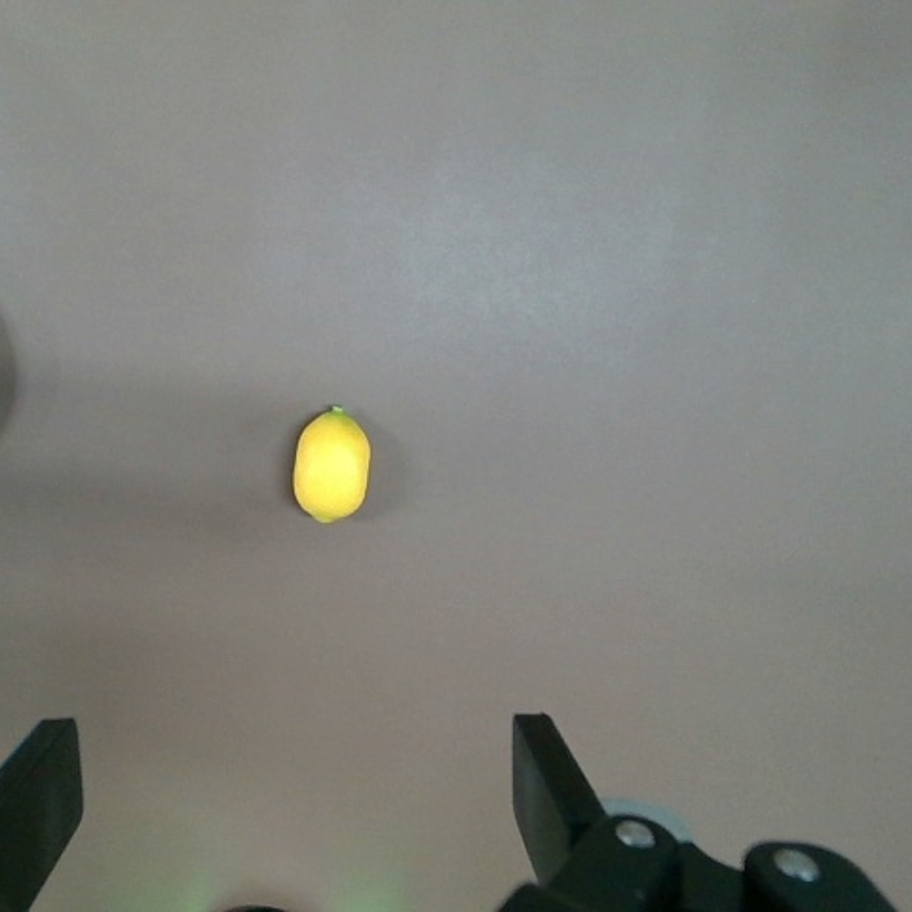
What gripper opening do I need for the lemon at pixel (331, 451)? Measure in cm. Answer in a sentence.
To fit around the lemon at pixel (331, 451), the fingers should spread 5.8 centimeters.
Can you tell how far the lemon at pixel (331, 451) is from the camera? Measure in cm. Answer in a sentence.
From the viewpoint of this photo, the lemon at pixel (331, 451) is 56.4 centimeters away.
